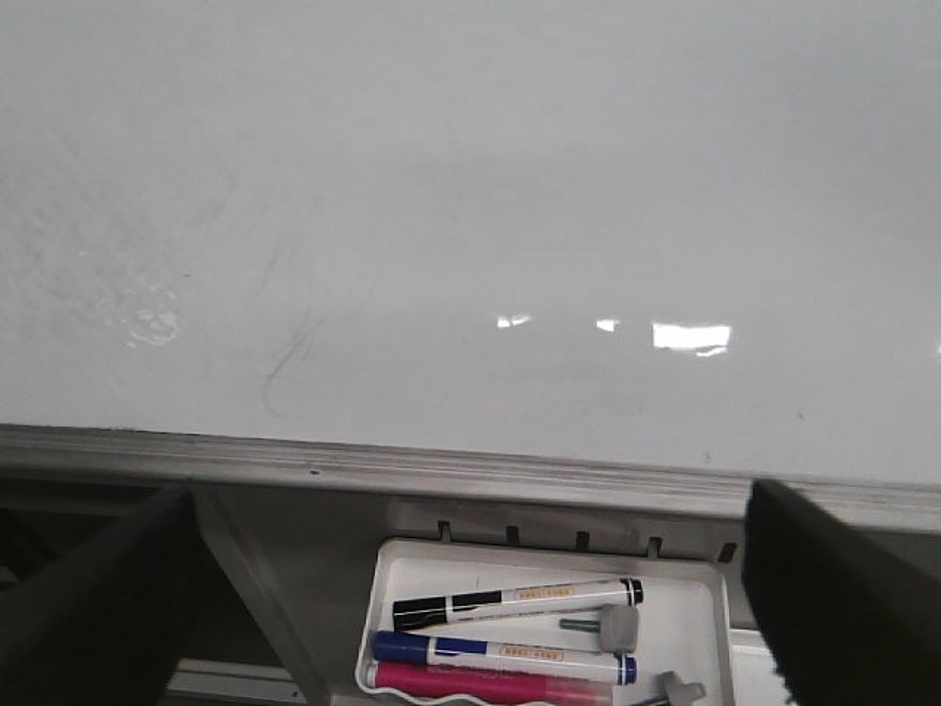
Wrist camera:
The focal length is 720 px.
Operator: Is the black marker located at x=516, y=600 at a distance of less than 5.1 inches from the tips of the gripper fingers?
Robot: No
Operator: Project the fingertip-to-blue marker located at x=500, y=655 vector onto the approach axis: how long is it, in inches? A rough figure will do. Number only.
Robot: 8
Operator: Shift the hand to face the blue marker located at x=500, y=655: how much over and up or down, in inches? A rough figure will do. Number only. Positive means right and down.
Robot: [1, 9]
